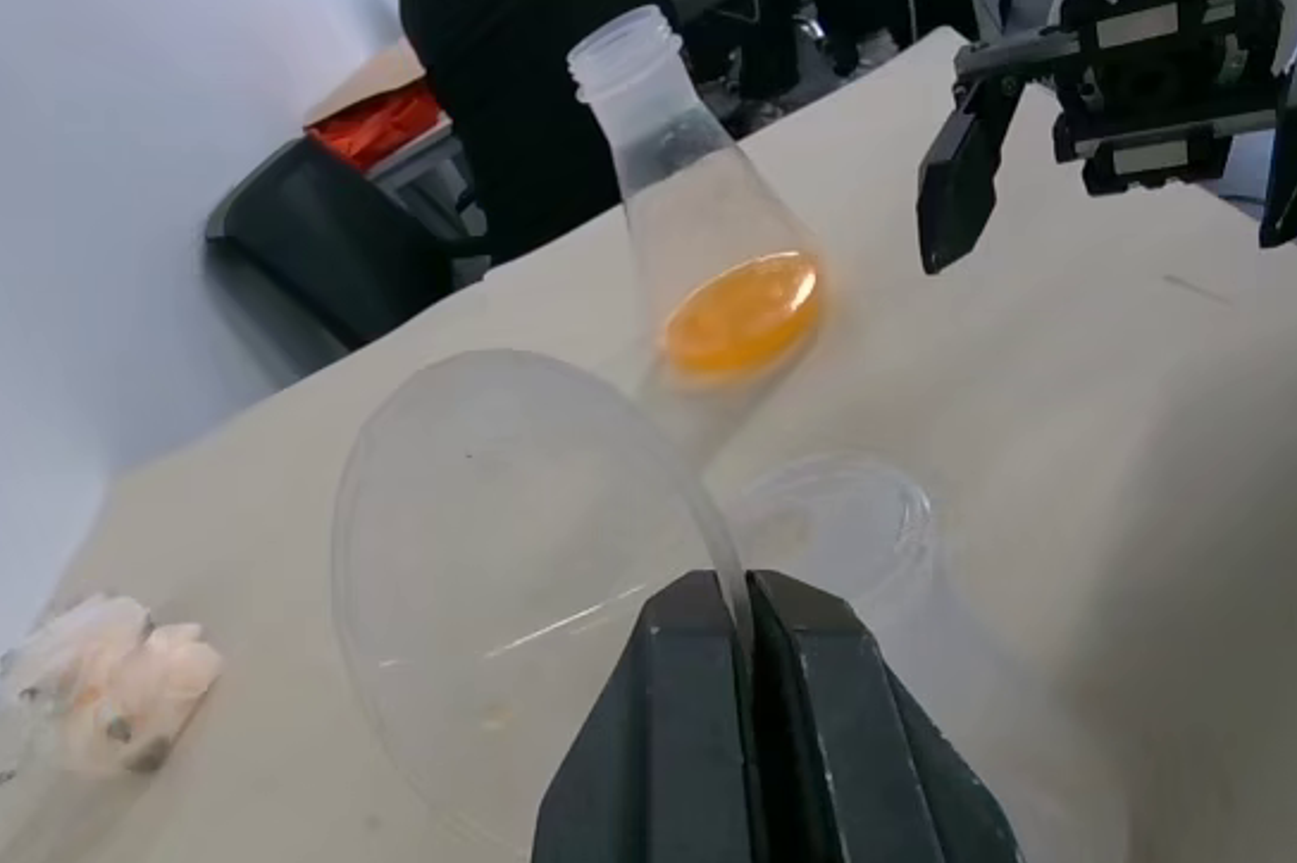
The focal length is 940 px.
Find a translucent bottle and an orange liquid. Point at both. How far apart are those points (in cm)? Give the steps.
Translucent bottle: pixel (730, 272), depth ≈ 49.2 cm
Orange liquid: pixel (747, 315), depth ≈ 48.3 cm
Offset in the image plane ≈ 2.6 cm
Depth offset = 49.2 - 48.3 = 0.9 cm
Total distance = √(offset in the image plane² + depth offset²) = √(2.6² + 0.9²) = 2.8 cm
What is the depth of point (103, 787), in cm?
50.0
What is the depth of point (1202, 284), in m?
0.372
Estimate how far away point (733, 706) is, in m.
0.068
